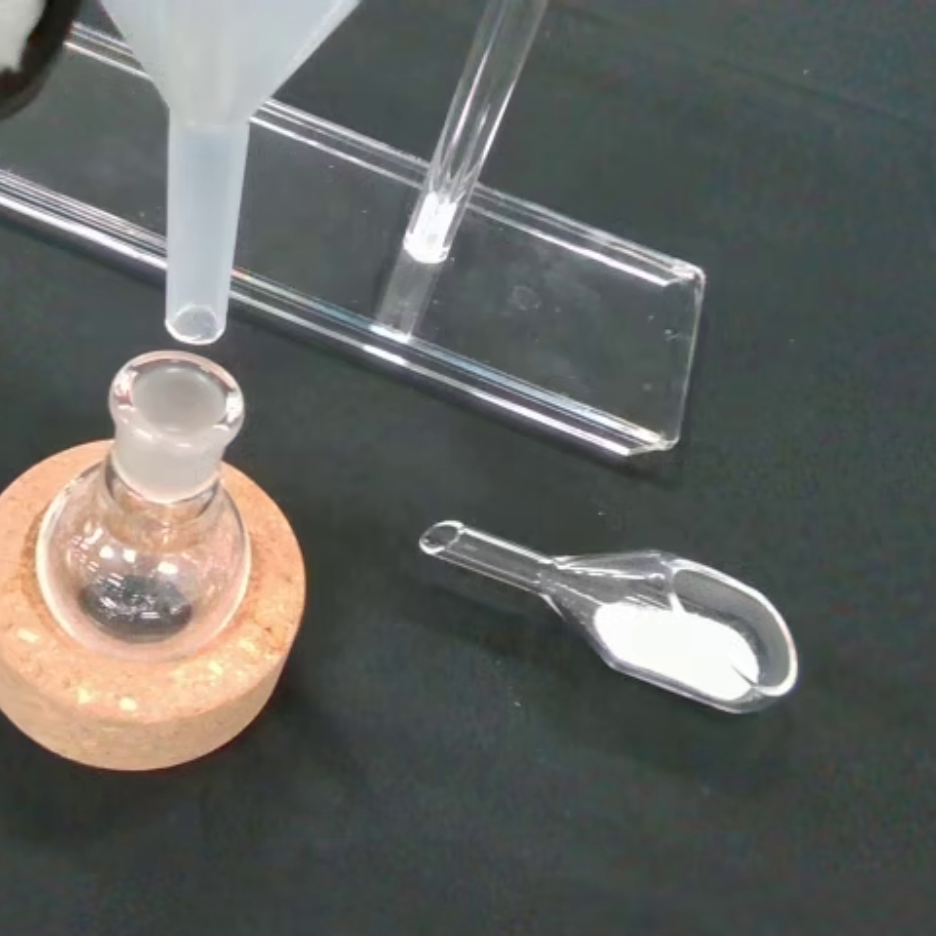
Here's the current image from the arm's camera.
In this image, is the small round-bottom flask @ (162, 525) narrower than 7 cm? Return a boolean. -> true
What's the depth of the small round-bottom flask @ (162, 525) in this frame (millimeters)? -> 255
